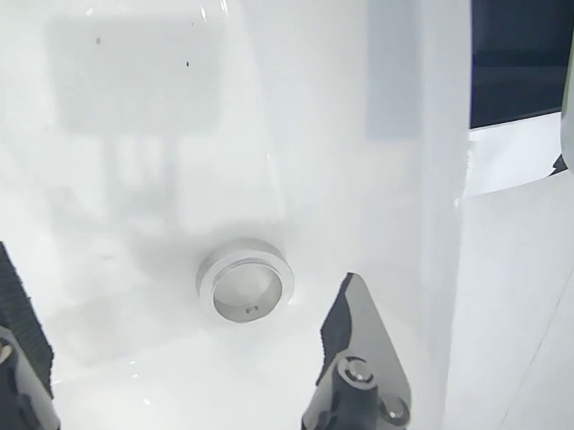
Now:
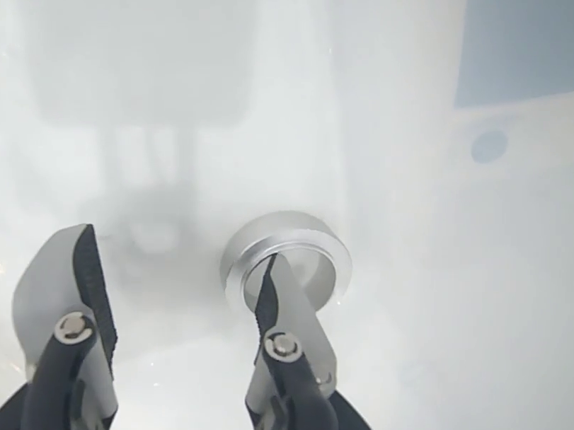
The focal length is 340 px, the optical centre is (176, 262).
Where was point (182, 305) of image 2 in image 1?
[167, 310]
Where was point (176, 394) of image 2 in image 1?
[163, 388]
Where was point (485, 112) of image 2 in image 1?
[387, 163]
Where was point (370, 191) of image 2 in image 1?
[306, 221]
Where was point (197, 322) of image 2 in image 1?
[180, 324]
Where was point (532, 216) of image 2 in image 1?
[437, 237]
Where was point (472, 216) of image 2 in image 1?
[387, 238]
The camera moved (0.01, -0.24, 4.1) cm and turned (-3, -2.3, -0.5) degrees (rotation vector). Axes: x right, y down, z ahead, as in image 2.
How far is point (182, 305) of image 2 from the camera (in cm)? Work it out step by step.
In image 1: (167, 310)
Lens distortion: small
With the camera's turn undone = (167, 310) rotated by (3, 2.3, 0.5) degrees = (180, 292)
Disparity in y = 292 - 305 = -13 px
Pixels from centre = 292 - 262 = 30 px
Depth = (focal length · move down - pixels from centre · move ahead) / disparity = (340 · (-0.24) - 30 · 4.1) / (-13) = (-81.6 - 123) / (-13) = -204.6 / (-13) = 15.7 cm
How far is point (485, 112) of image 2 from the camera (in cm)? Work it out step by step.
In image 1: (387, 163)
Lens distortion: too large to triangulate
Depth by eye ≈ 10.9 cm
